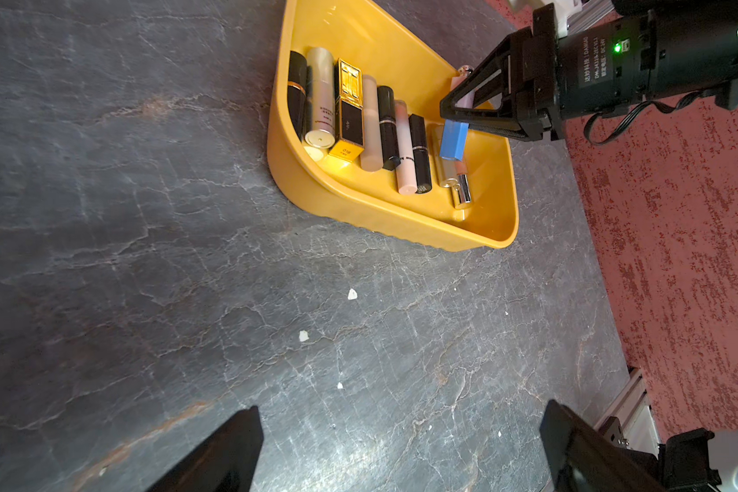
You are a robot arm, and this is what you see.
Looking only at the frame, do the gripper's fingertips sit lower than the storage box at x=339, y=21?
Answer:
yes
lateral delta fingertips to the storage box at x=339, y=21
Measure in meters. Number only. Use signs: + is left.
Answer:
0.050
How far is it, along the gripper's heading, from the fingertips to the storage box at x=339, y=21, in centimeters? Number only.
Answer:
23.1
